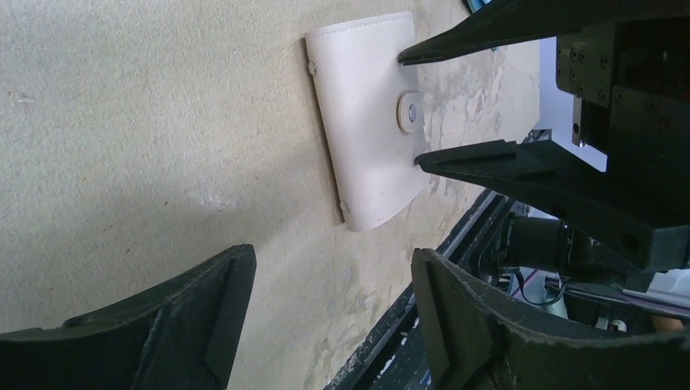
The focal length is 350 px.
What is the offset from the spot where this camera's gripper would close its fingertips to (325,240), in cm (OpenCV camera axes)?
(-0.6, 0.0, 4.7)

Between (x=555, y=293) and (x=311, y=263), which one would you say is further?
(x=555, y=293)

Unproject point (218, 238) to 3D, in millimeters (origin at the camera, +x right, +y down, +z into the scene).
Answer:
(-54, 17, 144)

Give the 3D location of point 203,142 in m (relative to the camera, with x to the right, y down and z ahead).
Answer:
(-0.056, -0.021, 0.135)

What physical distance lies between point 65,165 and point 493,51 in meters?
0.396

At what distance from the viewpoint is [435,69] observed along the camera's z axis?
27.8 centimetres

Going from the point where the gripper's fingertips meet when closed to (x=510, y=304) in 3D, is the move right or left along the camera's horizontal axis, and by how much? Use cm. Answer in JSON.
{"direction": "right", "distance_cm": 4.7}

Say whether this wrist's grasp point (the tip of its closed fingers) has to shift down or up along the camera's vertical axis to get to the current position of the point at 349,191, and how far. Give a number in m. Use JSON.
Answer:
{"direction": "up", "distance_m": 0.027}

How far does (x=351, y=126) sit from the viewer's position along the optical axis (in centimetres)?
17.5

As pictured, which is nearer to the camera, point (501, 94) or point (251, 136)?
point (251, 136)

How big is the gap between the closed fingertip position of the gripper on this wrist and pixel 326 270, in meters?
0.053

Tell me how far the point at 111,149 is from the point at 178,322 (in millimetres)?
64

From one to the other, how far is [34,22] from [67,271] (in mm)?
71

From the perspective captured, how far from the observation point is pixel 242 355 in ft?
0.520

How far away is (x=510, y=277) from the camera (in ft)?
1.439

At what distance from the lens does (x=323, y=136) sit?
0.186 metres

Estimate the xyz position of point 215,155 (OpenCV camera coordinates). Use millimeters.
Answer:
(-53, -16, 139)

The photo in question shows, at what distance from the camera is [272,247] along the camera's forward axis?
0.547 ft

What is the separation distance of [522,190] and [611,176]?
3.6cm

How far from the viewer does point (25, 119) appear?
0.095 meters

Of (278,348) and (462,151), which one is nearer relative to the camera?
(278,348)

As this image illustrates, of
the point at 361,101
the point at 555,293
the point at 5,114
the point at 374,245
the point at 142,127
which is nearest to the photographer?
the point at 5,114

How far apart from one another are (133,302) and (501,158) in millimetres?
174

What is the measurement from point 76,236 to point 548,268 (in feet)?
1.426

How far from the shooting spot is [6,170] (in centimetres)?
9.3

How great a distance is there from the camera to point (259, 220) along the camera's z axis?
0.159m

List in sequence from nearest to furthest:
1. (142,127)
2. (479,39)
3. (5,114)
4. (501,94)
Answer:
(5,114) → (142,127) → (479,39) → (501,94)
